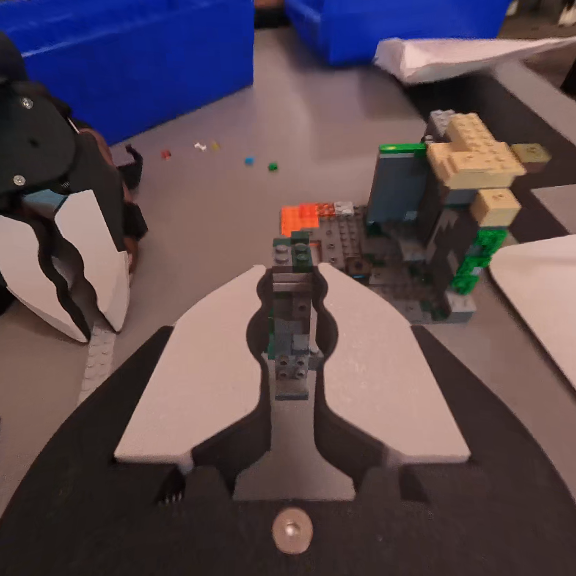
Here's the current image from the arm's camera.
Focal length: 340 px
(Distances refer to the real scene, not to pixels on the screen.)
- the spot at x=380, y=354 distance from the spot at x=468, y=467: 0.030 m
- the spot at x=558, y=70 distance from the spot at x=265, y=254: 2.940 m
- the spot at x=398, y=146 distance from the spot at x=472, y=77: 0.359 m
